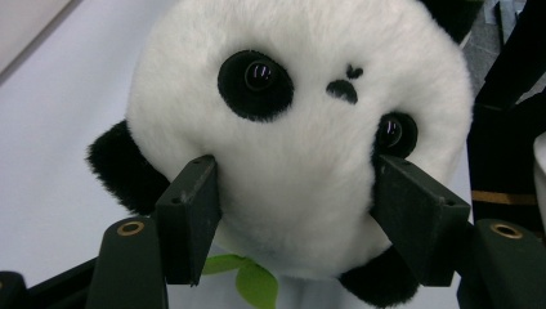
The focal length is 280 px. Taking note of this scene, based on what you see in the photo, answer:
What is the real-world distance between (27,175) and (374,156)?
0.704 feet

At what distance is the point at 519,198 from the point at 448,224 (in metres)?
0.261

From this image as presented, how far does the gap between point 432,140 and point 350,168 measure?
31 mm

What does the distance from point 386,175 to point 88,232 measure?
170 millimetres

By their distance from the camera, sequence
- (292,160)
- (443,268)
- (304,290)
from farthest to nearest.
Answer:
(304,290) → (292,160) → (443,268)

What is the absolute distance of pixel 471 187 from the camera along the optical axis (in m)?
0.270

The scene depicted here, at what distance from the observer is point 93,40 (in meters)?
0.231

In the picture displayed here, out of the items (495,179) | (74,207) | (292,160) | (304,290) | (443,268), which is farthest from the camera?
(495,179)

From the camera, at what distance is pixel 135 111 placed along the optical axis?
0.315 feet

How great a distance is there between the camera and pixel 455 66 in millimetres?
85

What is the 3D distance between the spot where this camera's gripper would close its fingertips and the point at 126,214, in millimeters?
116

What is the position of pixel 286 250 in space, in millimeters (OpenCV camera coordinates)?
(5, 34, 99)

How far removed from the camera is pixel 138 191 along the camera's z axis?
0.343 ft

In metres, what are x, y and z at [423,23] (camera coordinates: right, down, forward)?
(0.044, -0.039, 0.082)

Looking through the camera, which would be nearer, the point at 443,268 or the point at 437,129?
the point at 443,268

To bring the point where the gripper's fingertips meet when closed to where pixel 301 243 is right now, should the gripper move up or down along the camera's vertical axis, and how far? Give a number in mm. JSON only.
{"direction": "down", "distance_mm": 23}

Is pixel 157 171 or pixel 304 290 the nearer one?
pixel 157 171

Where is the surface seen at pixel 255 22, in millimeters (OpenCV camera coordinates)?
(-5, -39, 82)

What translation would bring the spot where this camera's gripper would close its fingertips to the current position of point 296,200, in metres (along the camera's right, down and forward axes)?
(-0.002, 0.007, -0.024)

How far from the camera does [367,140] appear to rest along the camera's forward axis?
84 millimetres

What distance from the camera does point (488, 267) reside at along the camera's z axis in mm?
50

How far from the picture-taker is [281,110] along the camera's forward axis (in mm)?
84

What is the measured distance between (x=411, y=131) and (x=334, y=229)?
4.1 cm

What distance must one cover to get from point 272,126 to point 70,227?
0.156 metres

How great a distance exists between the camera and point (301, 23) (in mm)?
89

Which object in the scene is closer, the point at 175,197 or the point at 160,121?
the point at 175,197

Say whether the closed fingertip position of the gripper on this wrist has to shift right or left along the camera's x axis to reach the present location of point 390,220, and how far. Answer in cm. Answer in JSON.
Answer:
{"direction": "right", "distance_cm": 2.5}
